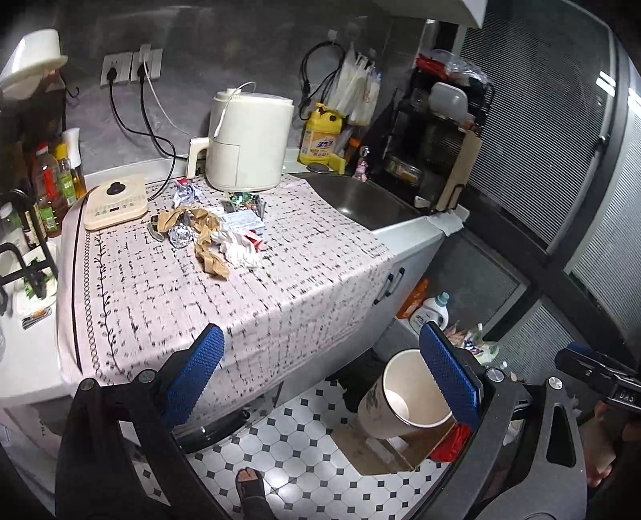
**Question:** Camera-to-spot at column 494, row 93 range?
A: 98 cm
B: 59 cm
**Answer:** B: 59 cm

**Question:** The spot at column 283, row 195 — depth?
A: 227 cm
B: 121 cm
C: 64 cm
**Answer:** C: 64 cm

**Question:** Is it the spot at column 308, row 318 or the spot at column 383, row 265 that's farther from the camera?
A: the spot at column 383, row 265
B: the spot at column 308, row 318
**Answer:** A: the spot at column 383, row 265

